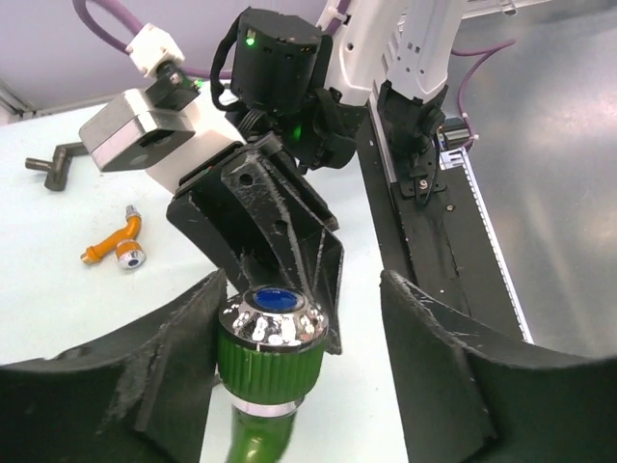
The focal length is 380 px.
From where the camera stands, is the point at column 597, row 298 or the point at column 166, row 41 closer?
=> The point at column 166, row 41.
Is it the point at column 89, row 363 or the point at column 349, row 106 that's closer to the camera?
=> The point at column 89, row 363.
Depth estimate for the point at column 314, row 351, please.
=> 11.9 cm.
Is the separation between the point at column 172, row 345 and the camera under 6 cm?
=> No.
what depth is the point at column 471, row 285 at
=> 52.6 cm.
